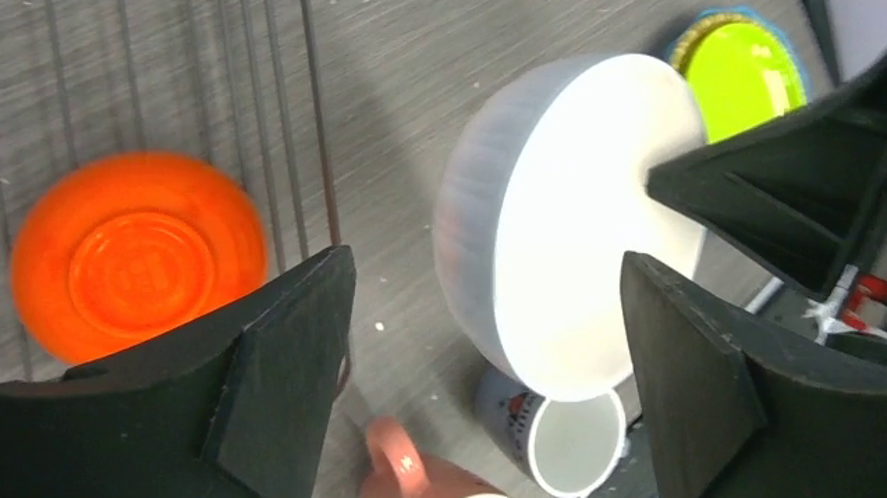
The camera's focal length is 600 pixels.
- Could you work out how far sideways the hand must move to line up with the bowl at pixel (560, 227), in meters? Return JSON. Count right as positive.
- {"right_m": 0.025}
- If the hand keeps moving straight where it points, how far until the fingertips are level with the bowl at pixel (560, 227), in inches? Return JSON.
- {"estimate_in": 1.4}
